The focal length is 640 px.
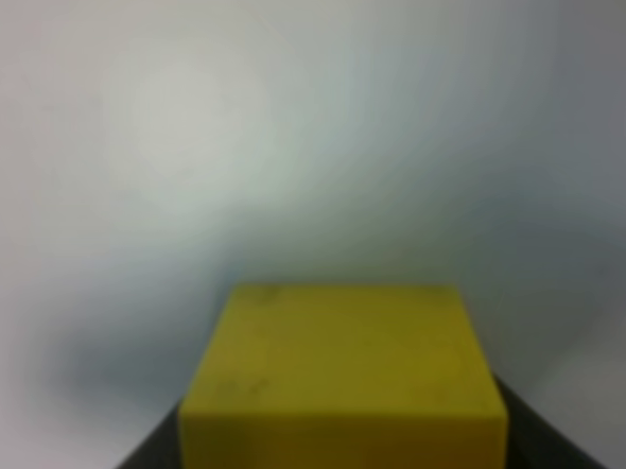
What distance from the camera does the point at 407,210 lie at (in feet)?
0.334

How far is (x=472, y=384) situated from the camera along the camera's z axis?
86 mm

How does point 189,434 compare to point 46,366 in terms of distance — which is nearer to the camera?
point 189,434

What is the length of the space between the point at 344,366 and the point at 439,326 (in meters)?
0.018

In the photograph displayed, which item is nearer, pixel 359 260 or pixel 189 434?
pixel 189 434

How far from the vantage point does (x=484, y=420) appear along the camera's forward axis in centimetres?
8.1

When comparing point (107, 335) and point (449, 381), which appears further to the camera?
point (107, 335)

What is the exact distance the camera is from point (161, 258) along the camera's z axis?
0.107 meters

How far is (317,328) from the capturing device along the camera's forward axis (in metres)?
0.098

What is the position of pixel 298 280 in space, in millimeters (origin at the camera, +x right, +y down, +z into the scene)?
(-2, 8, 107)

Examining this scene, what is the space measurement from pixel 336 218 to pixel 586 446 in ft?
0.197

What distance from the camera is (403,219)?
10.2 cm

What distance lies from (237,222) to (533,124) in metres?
0.048

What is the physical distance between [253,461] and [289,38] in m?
0.060

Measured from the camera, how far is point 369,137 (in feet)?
0.324

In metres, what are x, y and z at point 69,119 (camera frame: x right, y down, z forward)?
(-0.038, -0.018, 0.101)

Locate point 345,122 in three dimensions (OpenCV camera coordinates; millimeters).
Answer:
(5, -17, 98)

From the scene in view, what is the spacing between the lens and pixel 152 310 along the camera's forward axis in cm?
10.9

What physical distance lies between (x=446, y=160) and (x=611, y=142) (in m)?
0.024

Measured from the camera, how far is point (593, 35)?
3.63 inches

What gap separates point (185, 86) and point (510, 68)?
4.9cm
